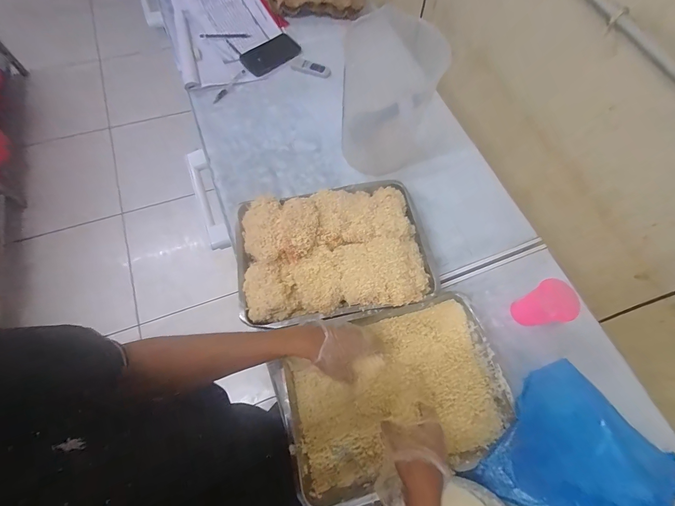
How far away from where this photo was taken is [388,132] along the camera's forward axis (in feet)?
2.215

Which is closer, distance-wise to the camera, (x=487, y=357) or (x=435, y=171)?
(x=487, y=357)

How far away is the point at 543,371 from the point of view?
1.888 ft

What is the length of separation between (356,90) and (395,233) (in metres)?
0.351

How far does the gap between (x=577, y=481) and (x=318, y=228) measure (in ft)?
1.945

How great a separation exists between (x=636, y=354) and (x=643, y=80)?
0.657 metres

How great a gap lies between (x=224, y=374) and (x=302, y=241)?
26.6 centimetres

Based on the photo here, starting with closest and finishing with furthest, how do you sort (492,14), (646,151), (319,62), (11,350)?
(11,350) → (646,151) → (319,62) → (492,14)

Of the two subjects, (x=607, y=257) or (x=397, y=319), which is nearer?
(x=397, y=319)

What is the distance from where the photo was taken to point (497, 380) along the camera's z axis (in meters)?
0.557

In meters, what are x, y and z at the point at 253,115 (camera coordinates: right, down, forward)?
(-0.224, -0.369, 0.845)

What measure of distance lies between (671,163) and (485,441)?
689 mm

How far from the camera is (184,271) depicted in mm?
1669

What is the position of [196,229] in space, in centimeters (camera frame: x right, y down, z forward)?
(-76.0, -12.7, 170.7)

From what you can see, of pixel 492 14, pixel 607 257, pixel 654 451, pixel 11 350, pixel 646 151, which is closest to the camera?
pixel 11 350

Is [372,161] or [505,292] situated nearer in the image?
[505,292]

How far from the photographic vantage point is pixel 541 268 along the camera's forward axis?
0.714 metres

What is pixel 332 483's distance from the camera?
52.1 cm

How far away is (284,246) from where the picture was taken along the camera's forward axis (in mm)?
599

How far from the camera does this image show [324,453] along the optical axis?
537mm

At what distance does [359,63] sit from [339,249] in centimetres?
41.0

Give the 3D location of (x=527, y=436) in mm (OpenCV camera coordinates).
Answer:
(309, 299, 512)

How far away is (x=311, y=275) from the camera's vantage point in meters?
0.604
